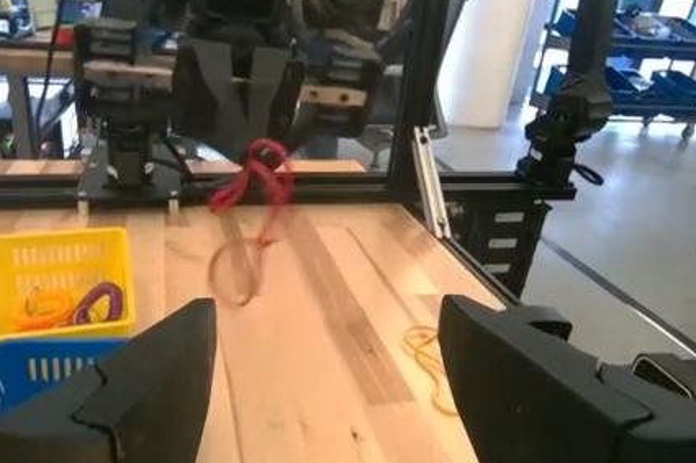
end-effector offset to the blue basket at column 27, row 364:
17.2 cm to the left / 13.6 cm down / 18.1 cm forward.
tool tip to the yellow basket at column 71, row 260 along axis:
33.0 cm.
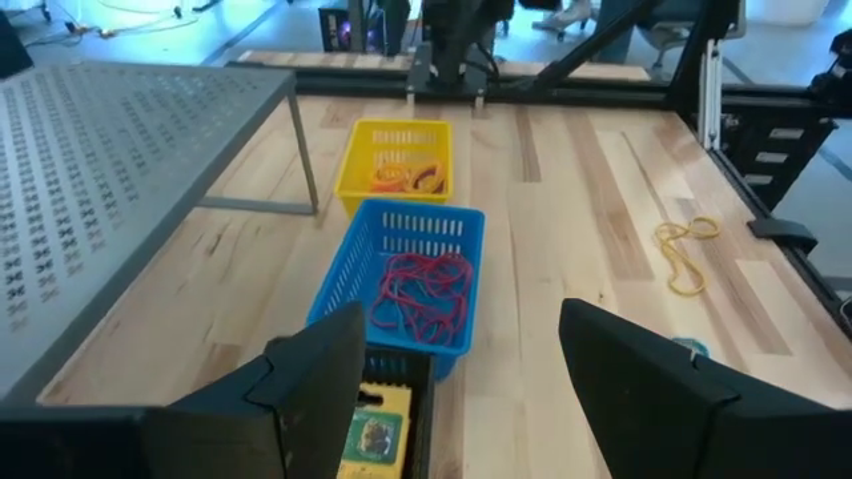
end-effector offset to the yellow pack:
4.4 cm to the left / 15.9 cm down / 12.3 cm forward.
tool tip to the blue basket at column 397, row 226 along axis:
29.2 cm.
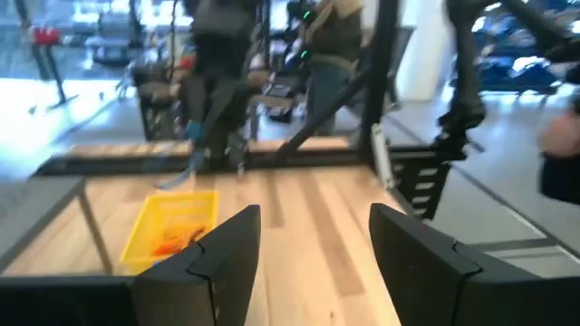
tool tip to the yellow basket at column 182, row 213 along axis:
34.0 cm.
